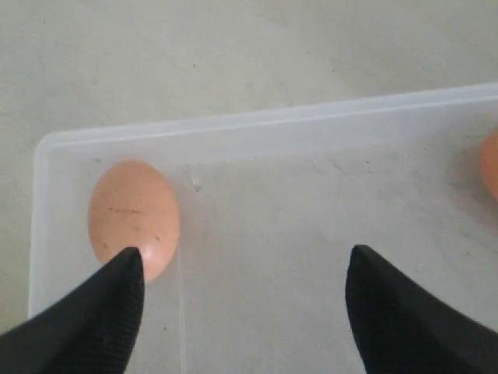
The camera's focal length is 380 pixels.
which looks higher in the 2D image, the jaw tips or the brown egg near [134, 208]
the brown egg near [134, 208]
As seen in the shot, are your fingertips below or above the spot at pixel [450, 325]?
above
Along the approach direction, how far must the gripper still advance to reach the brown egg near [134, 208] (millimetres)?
53
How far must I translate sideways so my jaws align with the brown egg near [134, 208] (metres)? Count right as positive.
-0.049
